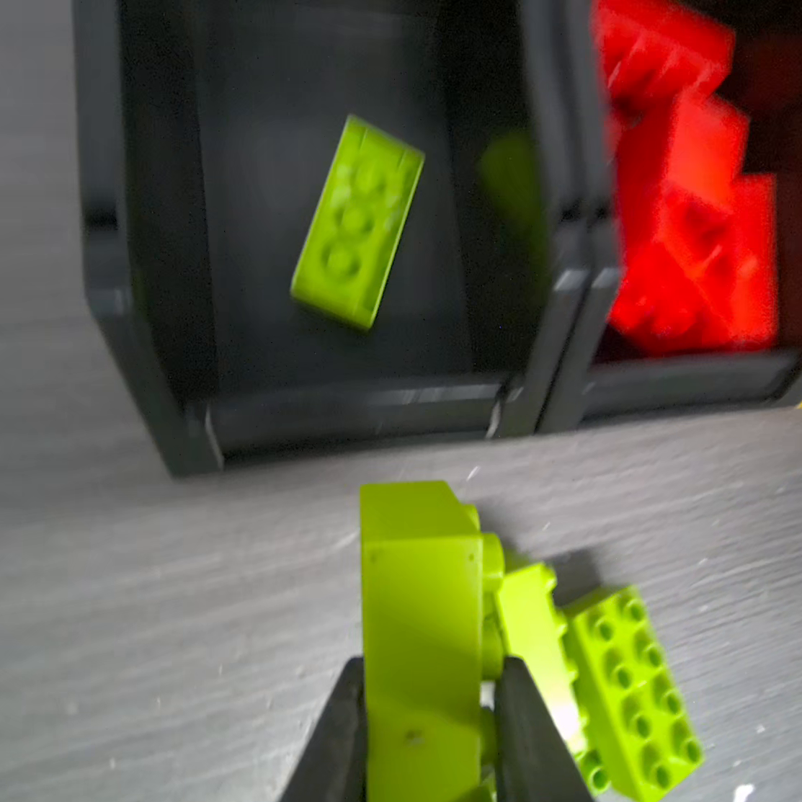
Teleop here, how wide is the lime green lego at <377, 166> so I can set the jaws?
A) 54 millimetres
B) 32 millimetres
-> B
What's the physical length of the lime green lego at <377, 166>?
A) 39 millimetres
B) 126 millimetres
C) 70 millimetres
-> C
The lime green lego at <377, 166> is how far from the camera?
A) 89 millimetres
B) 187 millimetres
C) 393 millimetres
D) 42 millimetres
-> B
